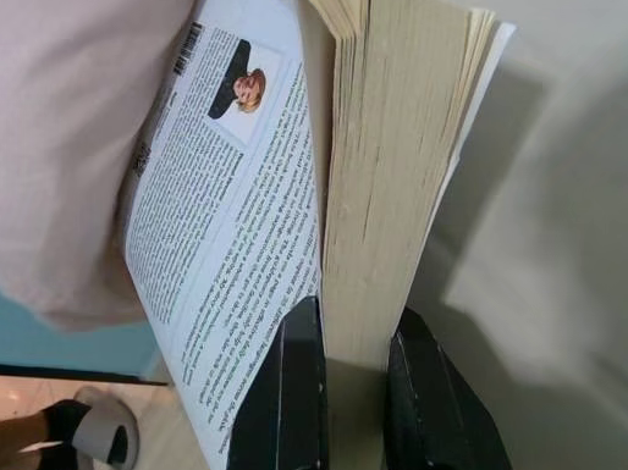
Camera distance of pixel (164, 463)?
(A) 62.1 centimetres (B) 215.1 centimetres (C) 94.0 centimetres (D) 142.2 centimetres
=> (C) 94.0 centimetres
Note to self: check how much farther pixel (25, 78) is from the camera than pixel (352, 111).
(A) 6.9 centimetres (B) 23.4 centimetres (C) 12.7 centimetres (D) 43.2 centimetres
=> (C) 12.7 centimetres
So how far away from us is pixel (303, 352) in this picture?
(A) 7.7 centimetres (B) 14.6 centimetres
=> (A) 7.7 centimetres
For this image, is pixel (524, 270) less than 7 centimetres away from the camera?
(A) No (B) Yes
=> (A) No
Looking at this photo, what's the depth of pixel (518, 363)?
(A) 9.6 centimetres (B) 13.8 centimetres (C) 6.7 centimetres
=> (A) 9.6 centimetres
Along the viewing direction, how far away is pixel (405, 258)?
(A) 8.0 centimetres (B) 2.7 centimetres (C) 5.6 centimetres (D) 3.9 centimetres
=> (A) 8.0 centimetres
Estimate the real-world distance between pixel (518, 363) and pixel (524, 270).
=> 1.8 centimetres
